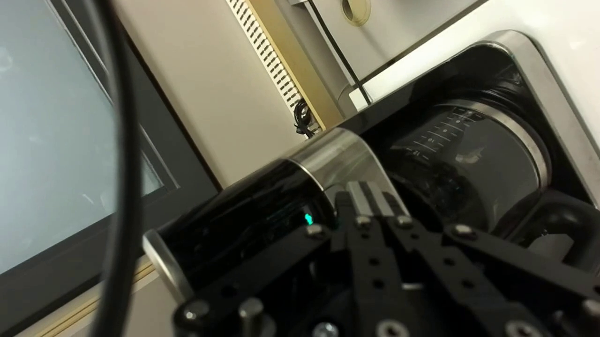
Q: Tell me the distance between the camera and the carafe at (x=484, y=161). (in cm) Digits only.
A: 27.4
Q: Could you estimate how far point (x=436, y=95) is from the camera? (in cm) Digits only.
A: 33.3
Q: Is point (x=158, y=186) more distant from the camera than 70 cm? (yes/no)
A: no
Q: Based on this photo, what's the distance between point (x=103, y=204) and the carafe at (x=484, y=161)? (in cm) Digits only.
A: 54.6
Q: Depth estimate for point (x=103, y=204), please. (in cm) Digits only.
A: 55.4
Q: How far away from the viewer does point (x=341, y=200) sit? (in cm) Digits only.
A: 15.9
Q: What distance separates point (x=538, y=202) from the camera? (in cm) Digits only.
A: 29.5
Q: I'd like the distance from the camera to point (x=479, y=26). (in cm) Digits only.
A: 34.4
